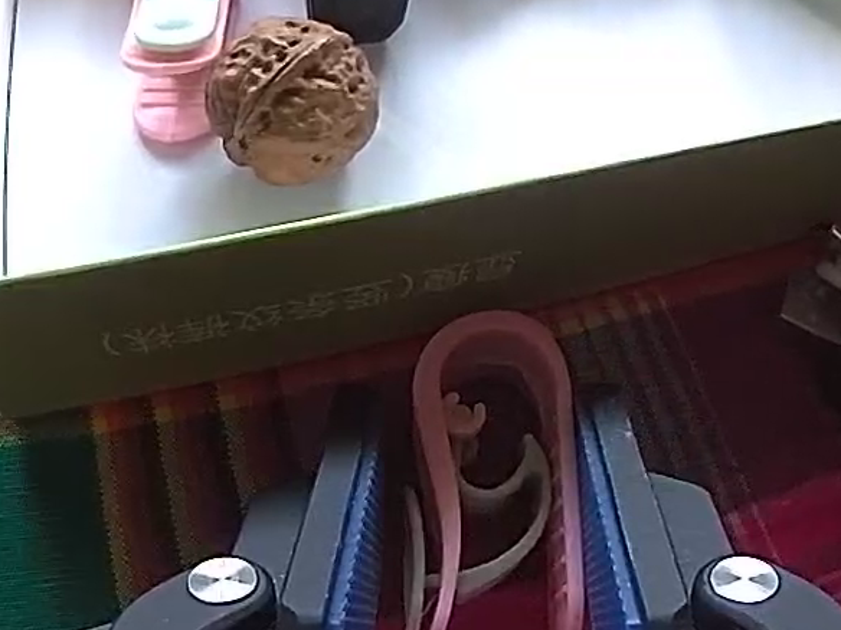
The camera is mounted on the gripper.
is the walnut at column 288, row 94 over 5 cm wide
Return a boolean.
false

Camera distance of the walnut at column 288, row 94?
13.5 cm

